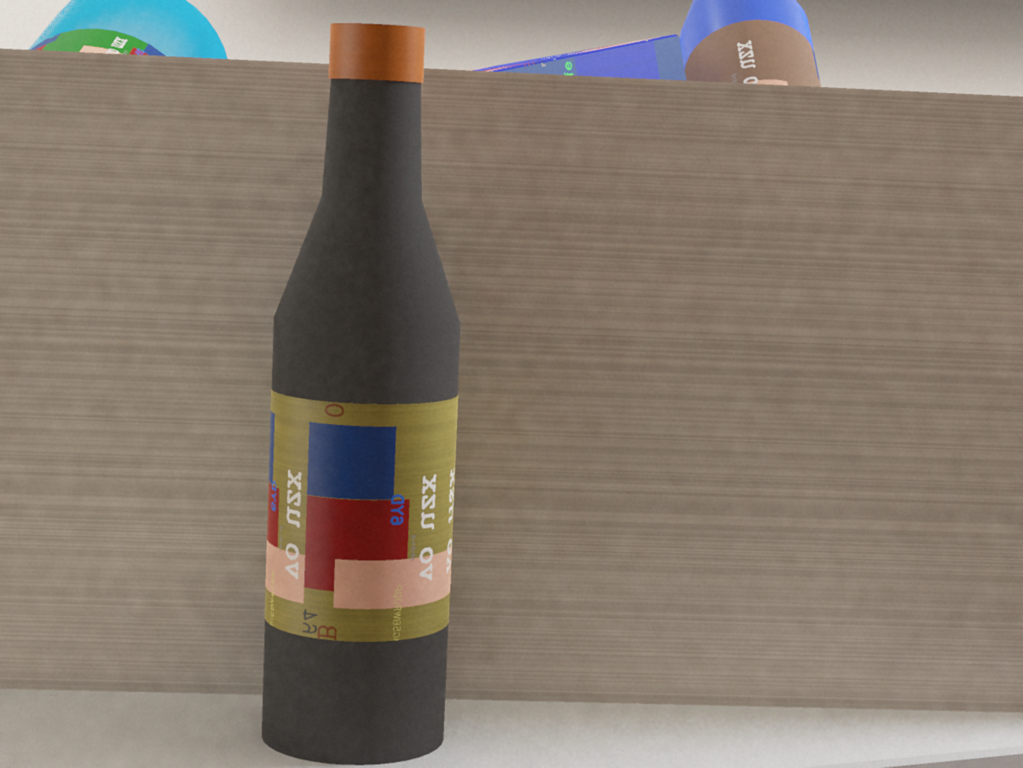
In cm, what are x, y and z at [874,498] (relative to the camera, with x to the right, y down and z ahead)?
(12.9, 4.1, 69.7)

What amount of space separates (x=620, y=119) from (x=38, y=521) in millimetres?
243

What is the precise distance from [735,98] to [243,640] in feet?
0.834

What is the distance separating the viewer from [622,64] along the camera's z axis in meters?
0.807

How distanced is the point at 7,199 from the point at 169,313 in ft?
0.217

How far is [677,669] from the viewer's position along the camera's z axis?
0.700 m

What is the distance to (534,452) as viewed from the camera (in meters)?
0.686

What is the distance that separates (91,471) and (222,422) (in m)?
0.048

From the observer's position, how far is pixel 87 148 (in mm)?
662

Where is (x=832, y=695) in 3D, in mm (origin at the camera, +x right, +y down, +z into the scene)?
(115, 112, 705)

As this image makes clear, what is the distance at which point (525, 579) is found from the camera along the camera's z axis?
2.270 feet

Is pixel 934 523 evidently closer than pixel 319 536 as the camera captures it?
No

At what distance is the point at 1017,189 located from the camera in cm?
68.6

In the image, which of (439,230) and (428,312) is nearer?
(428,312)

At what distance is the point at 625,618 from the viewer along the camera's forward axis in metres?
0.696

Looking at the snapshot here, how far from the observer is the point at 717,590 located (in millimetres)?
697

